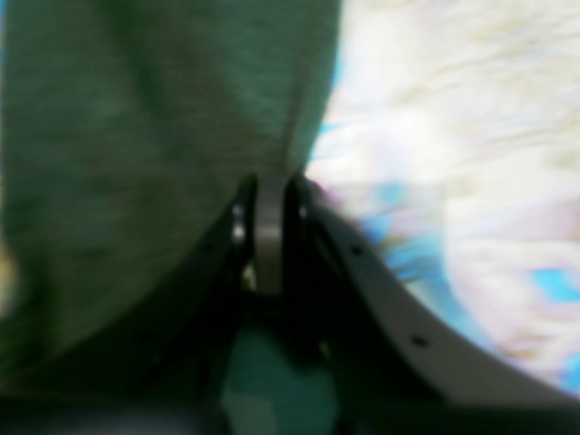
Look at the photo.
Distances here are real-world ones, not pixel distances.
Q1. Can you measure pixel column 423, row 162 to pixel column 254, row 74? Tell me briefly.
A1. Roughly 2.5 inches.

Q2. How far apart, point to point, are pixel column 156, row 193 and pixel column 539, row 316? Tell me briefly.
A2. Roughly 5.7 inches in a straight line.

Q3. Can you tell if pixel column 539, row 316 is more than 3 inches away from the camera? Write 1 for yes and 0 for no.
A3. 1

Q4. Tell me how far it is between pixel column 171, row 78 and pixel column 507, row 258. Tell me briefly.
A4. About 5.3 inches, straight-line.

Q5. If I'm looking through this camera, how far away is pixel column 254, row 74? Tell me briefly.
A5. Depth: 4.4 inches.

Q6. How far off is pixel column 171, row 78 from whoever took this picture? Answer in a sentence.
A6. It's roughly 4.6 inches from the lens.

Q7. How far off is pixel column 507, row 258 from whoever took this picture? Tell me briefly.
A7. About 4.6 inches.

